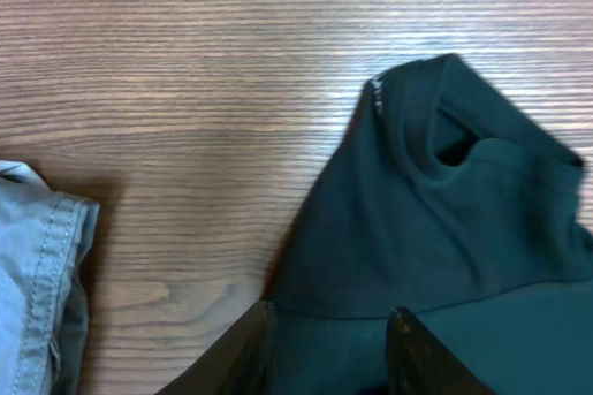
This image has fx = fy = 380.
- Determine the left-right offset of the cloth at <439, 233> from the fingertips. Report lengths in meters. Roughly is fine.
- 0.06 meters to the right
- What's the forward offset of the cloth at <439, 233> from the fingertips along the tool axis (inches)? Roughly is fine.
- 4 inches
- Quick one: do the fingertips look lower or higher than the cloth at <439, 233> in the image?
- Lower
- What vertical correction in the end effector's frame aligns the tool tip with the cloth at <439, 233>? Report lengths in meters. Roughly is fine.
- 0.04 meters down
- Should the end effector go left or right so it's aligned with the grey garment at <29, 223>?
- Left
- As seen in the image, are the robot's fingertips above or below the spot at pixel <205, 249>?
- Below
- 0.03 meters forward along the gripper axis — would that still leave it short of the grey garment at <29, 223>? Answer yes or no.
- Yes
